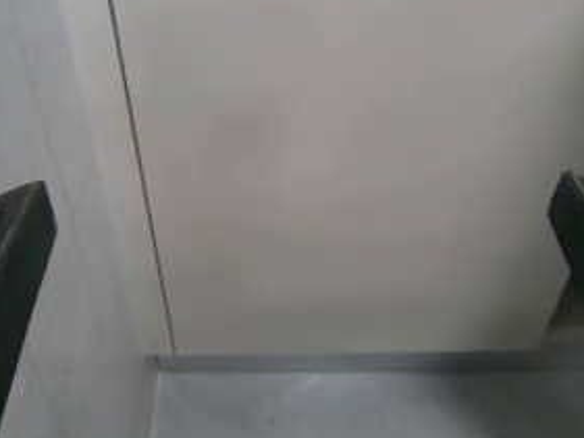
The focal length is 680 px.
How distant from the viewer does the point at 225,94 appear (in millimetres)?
515

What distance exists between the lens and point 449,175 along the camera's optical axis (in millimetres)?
583

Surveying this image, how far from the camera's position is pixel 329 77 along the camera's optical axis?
0.51 m

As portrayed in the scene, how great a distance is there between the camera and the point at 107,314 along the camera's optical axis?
58.7cm

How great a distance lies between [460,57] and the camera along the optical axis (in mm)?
505

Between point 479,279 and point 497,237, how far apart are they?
5.7cm

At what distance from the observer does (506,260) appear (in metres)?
0.66

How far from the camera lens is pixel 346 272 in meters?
0.66

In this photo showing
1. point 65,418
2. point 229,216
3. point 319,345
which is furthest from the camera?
point 319,345

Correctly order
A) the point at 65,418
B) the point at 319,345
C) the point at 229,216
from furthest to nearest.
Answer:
the point at 319,345 > the point at 229,216 > the point at 65,418

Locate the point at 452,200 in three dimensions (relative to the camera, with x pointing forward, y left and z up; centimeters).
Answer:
(60.2, -13.9, 1.6)

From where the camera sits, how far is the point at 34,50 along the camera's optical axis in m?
0.41

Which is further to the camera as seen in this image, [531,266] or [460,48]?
[531,266]

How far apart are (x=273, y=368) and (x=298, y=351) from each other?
118 mm

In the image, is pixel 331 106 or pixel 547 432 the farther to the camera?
pixel 547 432

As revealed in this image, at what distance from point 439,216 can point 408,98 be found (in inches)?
5.26

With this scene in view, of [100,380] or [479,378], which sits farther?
[479,378]

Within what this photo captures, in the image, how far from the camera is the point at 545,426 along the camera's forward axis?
81.3cm

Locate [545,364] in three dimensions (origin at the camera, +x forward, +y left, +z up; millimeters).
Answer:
(861, -317, -183)

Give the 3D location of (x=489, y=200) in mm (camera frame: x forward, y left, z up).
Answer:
(604, -172, 16)

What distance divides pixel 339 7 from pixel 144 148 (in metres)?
0.19

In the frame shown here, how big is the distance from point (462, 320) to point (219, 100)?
365 millimetres

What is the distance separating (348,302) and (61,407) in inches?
12.48
